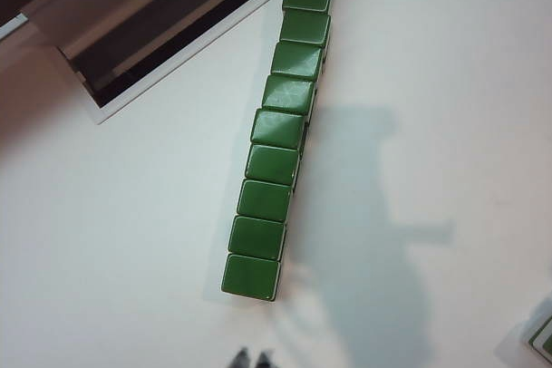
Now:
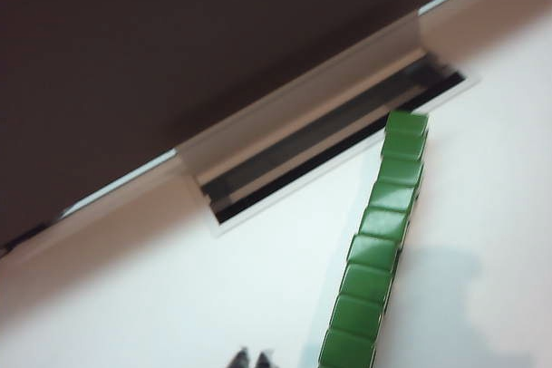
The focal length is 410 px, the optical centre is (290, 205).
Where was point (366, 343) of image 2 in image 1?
[276, 225]
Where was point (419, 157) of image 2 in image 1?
[325, 9]
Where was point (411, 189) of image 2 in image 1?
[317, 51]
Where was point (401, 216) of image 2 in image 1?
[308, 84]
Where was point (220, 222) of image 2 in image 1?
[101, 105]
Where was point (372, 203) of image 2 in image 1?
[275, 70]
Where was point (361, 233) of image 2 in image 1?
[264, 107]
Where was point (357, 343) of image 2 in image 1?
[267, 226]
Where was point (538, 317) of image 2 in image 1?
[442, 179]
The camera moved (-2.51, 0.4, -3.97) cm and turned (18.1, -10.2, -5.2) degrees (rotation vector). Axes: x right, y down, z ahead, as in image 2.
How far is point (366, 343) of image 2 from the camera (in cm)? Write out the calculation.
In image 1: (276, 225)
Lens distortion: small
Without the rotation = (276, 225) rotated by (-18.1, 10.2, 5.2) degrees = (343, 365)
Shift in x = 343 − 366 = -23 px
Pixels from centre = 343 − 290 = 53 px
Depth = (focal length × move right − pixels from centre × move ahead) / shift = (410 × (-2.51) − 53 × (-3.97)) / (-23) = (-1029.1 − (-210.41)) / (-23) = -818.69 / (-23) = 35.6 cm
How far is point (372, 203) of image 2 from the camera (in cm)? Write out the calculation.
In image 1: (275, 70)
Lens distortion: small
Without the rotation = (275, 70) rotated by (-18.1, 10.2, 5.2) degrees = (354, 206)
Shift in x = 354 − 372 = -18 px
Pixels from centre = 354 − 290 = 64 px
Depth = (focal length × move right − pixels from centre × move ahead) / shift = (410 × (-2.51) − 64 × (-3.97)) / (-18) = (-1029.1 − (-254.08)) / (-18) = -775.02 / (-18) = 43.1 cm
